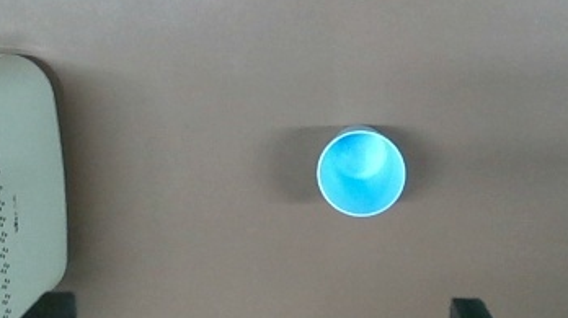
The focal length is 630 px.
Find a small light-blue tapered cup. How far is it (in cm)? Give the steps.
Position in the image: (361, 172)
Edge pixels: (330, 204), (392, 142)
Span in the image = √((392 − 330)² + (204 − 142)²) = 88 px
Real span ≈ 8.3 cm
Depth = focal length × real span ÷ span in the image = 630 × 8.3 ÷ 88 = 59.4 cm
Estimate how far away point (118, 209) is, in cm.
65.0
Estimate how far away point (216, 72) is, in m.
0.629
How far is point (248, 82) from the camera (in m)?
0.629
